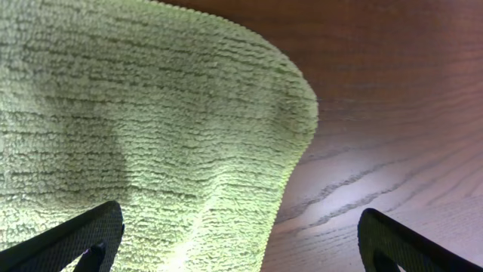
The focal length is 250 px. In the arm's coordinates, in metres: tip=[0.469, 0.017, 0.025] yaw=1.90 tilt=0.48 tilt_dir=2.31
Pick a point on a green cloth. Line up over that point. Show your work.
Green cloth: pixel (158, 106)
Going straight down, the gripper lands at: (209, 187)
Gap right in the picture ≈ -0.022 m
Gap up in the picture ≈ 0.043 m
Picture right, in the arm's axes = (cos(yaw), sin(yaw)) = (cos(1.90), sin(1.90)) = (-0.323, 0.946)
Picture up, in the arm's axes = (-sin(yaw), cos(yaw)) = (-0.946, -0.323)
Move = gap right × picture right + gap up × picture up = -0.022 × (-0.323, 0.946) + 0.043 × (-0.946, -0.323) = (-0.034, -0.035) m
New position = tip + move = (0.469, 0.017) + (-0.034, -0.035) = (0.435, -0.018) m
Length of the move = √((-0.034)² + (-0.035)²) = 0.049 m
Lined up before the move (within 0.02 m)? 0.049 ≥ 0.02, so no
